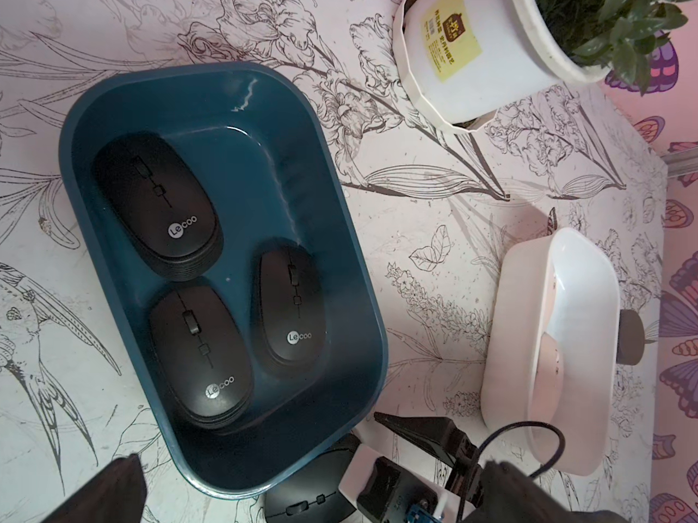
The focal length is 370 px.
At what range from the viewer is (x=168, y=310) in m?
0.24

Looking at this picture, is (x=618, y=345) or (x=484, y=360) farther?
(x=618, y=345)

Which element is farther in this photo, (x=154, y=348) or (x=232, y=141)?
(x=232, y=141)

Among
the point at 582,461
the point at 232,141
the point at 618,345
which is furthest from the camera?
the point at 618,345

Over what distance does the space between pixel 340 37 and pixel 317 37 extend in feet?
0.09

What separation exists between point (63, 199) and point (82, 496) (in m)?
0.22

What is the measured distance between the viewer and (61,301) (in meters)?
0.22

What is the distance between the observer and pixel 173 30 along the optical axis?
278mm

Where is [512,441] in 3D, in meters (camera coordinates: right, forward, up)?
(0.178, 0.417, -0.187)

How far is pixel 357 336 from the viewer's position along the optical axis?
30.2 centimetres

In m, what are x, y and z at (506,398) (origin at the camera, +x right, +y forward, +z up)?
(0.163, 0.398, -0.136)

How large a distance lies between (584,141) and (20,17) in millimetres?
710

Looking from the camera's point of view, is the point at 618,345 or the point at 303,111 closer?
the point at 303,111

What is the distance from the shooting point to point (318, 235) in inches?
11.88

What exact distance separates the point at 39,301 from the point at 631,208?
33.52 inches

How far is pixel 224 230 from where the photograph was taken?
28.4cm

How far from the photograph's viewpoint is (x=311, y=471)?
11.13 inches

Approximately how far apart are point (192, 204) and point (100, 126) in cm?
6.7

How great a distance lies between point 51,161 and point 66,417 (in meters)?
0.16

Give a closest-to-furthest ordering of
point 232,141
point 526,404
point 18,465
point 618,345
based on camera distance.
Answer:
point 18,465 → point 232,141 → point 526,404 → point 618,345

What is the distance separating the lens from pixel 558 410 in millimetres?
482

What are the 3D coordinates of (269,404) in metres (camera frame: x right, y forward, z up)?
(-0.066, 0.292, -0.110)

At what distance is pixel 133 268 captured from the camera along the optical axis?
0.24 m
